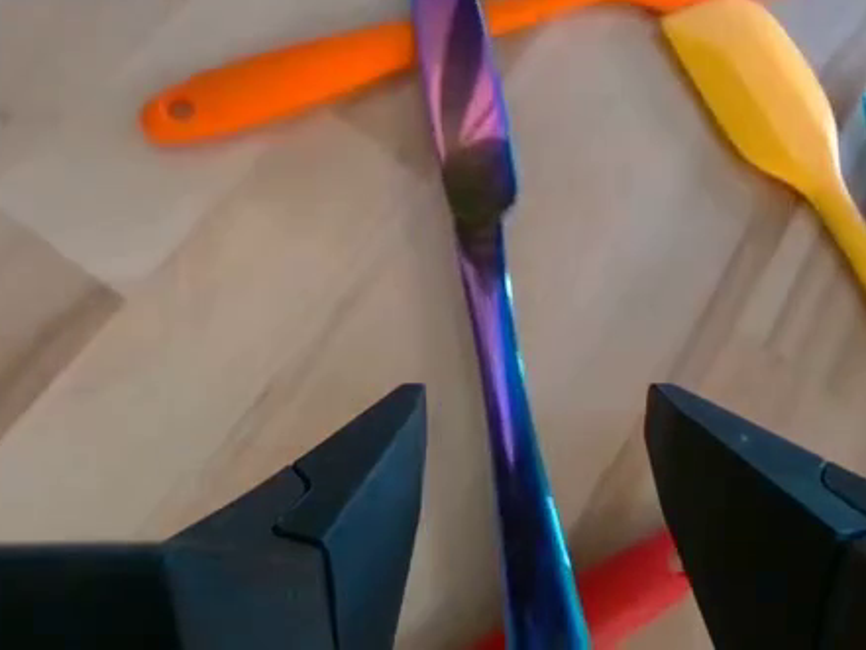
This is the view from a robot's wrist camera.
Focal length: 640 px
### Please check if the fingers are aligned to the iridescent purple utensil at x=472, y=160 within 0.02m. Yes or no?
no

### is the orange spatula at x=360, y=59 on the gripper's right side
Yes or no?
no

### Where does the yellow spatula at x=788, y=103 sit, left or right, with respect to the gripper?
right

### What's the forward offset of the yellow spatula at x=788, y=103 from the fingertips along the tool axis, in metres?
0.103

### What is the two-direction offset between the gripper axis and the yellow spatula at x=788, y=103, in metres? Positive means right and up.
[0.080, 0.043]

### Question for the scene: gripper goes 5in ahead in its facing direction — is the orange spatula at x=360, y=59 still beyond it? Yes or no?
no

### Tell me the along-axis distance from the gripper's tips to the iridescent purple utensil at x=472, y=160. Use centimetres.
7.1

